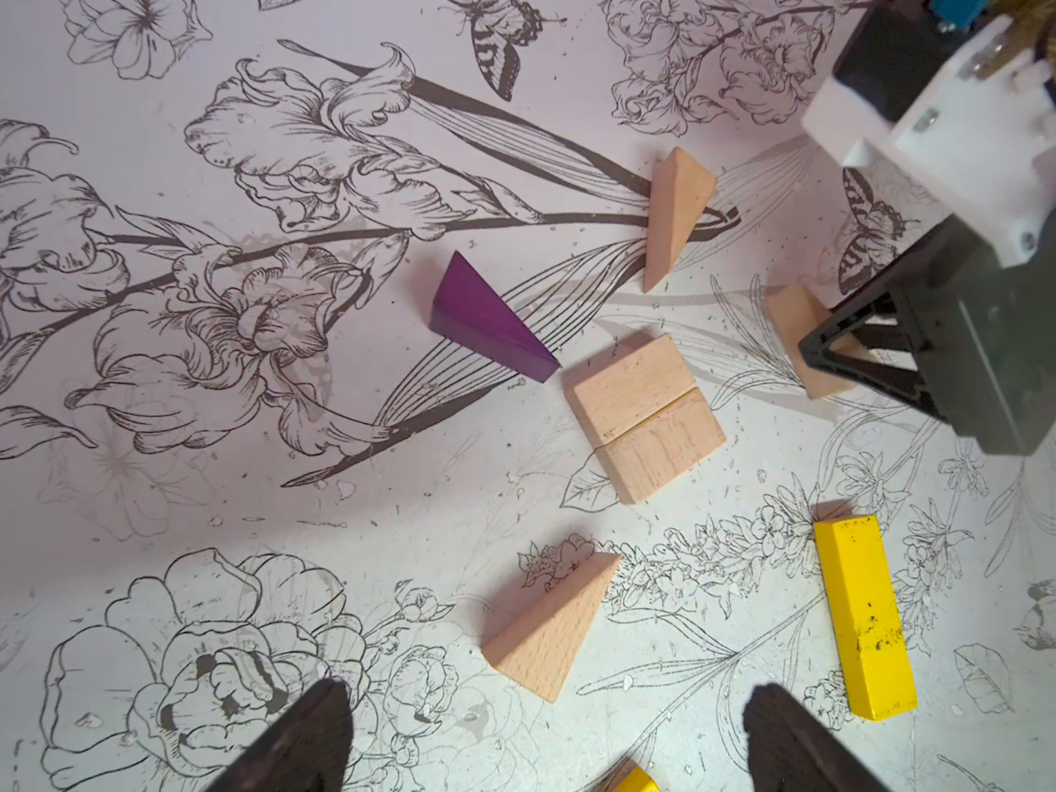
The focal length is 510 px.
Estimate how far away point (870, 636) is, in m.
0.256
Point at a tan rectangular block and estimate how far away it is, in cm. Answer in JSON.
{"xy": [659, 449], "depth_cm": 24.1}
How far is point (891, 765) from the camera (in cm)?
26.3
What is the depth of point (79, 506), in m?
0.187
